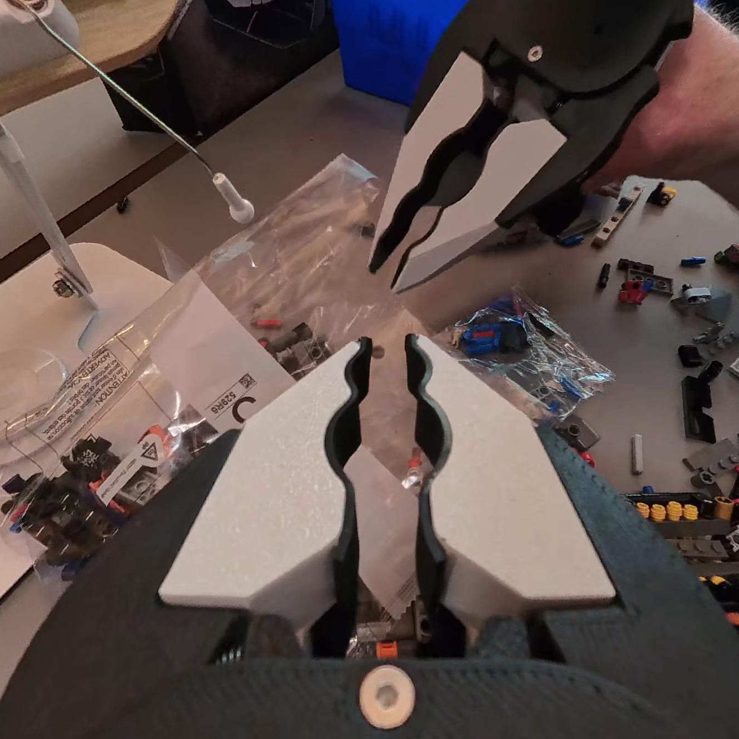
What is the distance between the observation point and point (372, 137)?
16.37 inches

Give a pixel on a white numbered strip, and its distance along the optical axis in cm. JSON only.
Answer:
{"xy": [216, 374], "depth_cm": 20.5}

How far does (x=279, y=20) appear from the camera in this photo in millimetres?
431

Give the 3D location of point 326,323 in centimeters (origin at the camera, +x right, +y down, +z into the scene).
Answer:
(-2.7, -2.9, 29.8)

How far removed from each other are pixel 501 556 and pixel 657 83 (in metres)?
0.183

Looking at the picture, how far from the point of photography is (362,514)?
0.635 feet

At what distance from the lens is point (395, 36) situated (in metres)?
0.394

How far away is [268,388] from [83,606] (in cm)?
14.9

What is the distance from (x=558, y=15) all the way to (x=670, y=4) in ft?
0.125

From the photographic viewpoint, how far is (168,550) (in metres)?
0.070

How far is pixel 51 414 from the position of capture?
231mm

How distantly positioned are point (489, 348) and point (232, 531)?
0.232m

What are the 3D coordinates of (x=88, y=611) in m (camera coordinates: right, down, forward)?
(-0.039, 0.034, 0.062)

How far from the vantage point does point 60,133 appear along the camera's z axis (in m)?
0.418

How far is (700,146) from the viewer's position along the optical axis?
0.203 metres

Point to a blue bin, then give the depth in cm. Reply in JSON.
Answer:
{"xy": [393, 0], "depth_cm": 37.2}
